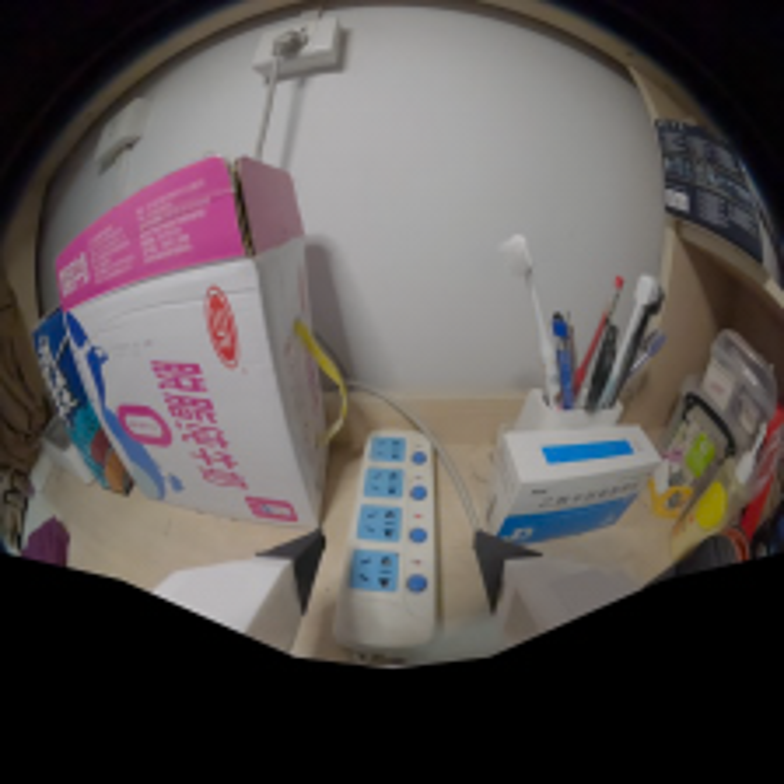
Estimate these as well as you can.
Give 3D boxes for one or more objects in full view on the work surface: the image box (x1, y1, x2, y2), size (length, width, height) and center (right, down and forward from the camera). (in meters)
1. white and blue box: [486, 427, 662, 542]; [0.146, 0.046, 0.098]; [0.150, 0.084, 0.215] m

